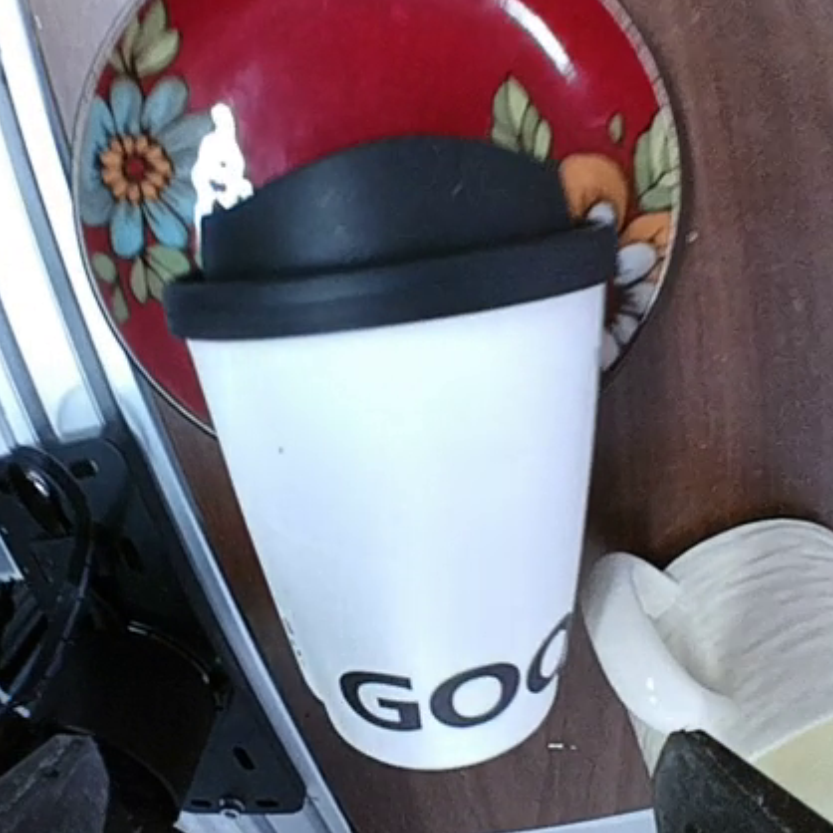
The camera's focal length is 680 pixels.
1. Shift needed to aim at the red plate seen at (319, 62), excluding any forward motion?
14 millimetres to the left, 110 millimetres up
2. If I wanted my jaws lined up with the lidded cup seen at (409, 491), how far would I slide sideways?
5 millimetres to the right
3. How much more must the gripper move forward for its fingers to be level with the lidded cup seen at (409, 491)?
around 42 millimetres
